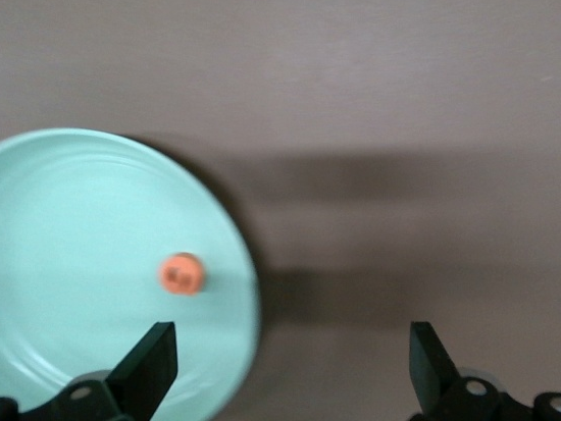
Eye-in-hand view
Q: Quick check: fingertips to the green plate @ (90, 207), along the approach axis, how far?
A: 8.2 centimetres
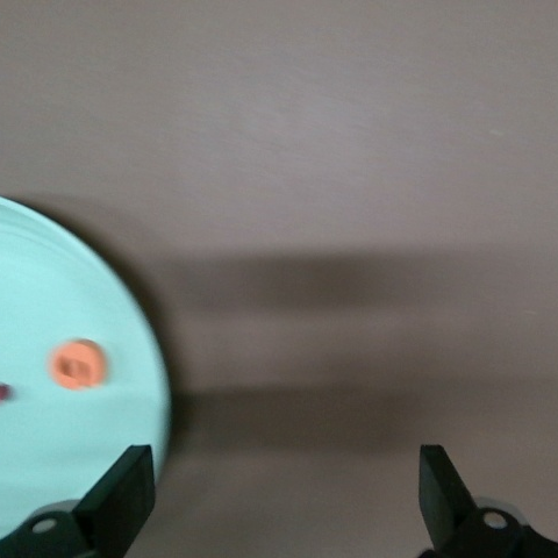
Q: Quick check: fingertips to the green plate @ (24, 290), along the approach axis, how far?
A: 6.6 centimetres
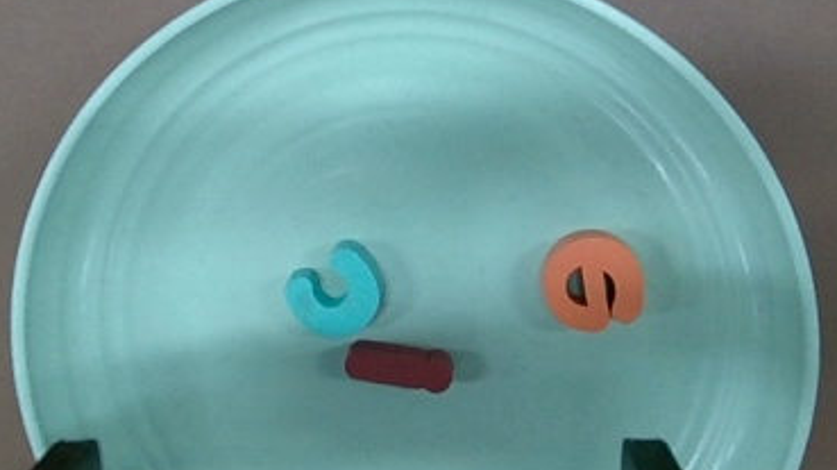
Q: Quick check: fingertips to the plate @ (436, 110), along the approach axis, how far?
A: 6.8 centimetres
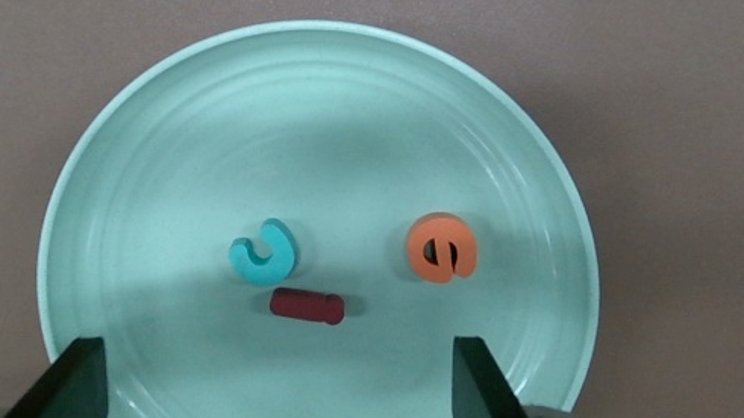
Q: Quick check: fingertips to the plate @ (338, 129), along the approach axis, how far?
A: 6.0 centimetres
